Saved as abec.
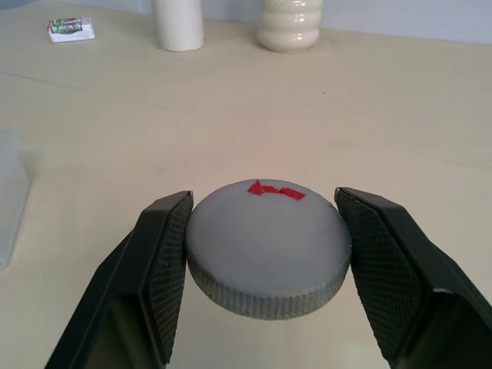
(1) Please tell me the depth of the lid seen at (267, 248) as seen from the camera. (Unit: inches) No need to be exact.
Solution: Around 3 inches
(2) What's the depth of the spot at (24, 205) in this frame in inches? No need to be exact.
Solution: Around 9 inches
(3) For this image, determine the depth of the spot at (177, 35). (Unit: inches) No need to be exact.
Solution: Around 19 inches
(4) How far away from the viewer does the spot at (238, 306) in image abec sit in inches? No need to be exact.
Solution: Around 3 inches
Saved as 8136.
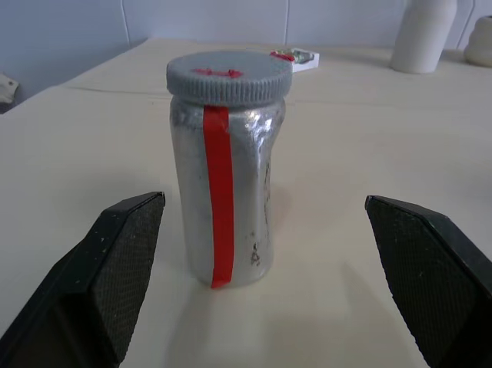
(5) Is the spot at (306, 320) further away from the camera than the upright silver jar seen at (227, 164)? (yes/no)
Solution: Yes
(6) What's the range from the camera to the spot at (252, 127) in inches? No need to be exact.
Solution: Around 4 inches
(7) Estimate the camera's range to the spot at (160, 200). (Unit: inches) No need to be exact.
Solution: Around 4 inches
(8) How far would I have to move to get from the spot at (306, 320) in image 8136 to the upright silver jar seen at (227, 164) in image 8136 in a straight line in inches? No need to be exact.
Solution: Around 3 inches
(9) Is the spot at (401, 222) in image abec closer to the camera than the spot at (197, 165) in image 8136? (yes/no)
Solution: Yes
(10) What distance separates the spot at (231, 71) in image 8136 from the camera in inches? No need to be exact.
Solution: Around 4 inches
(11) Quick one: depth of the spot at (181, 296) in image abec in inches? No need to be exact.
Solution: Around 3 inches
